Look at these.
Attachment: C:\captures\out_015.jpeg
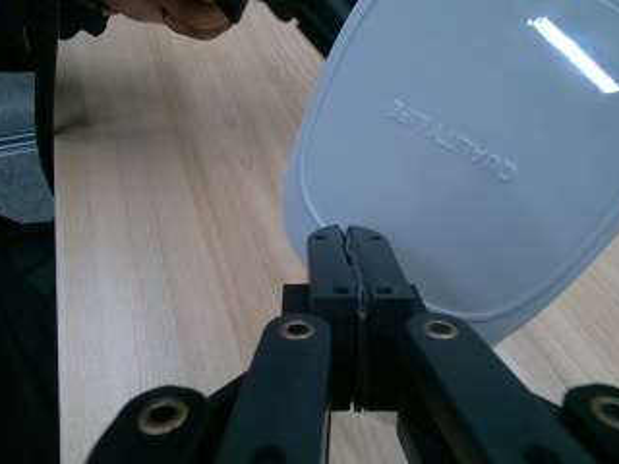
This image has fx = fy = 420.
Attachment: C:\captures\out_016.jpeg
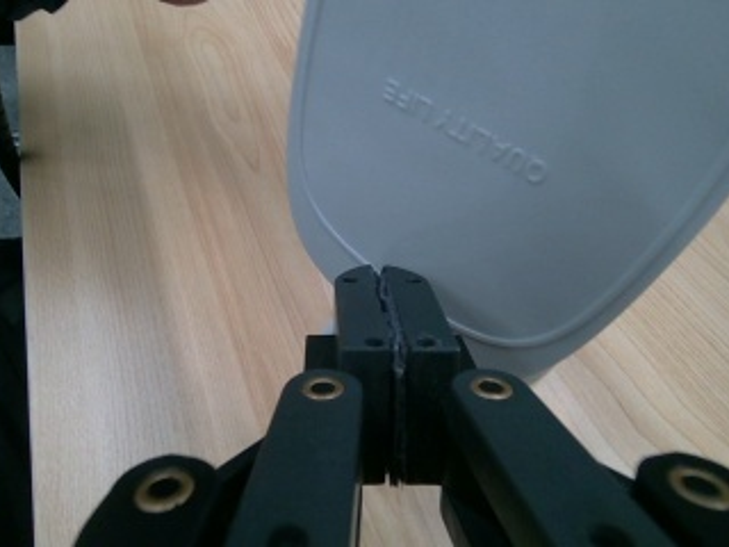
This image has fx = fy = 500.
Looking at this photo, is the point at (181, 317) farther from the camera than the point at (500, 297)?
Yes.
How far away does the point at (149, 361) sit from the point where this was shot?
20.9 centimetres.
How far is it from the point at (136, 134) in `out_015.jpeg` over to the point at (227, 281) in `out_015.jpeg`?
15.2 centimetres.
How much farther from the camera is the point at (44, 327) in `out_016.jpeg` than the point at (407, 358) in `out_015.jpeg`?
14.1 centimetres.
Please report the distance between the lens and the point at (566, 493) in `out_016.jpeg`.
5.3 centimetres.
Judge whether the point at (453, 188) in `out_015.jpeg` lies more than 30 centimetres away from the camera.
No.
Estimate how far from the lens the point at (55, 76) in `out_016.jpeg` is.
32.3 centimetres.
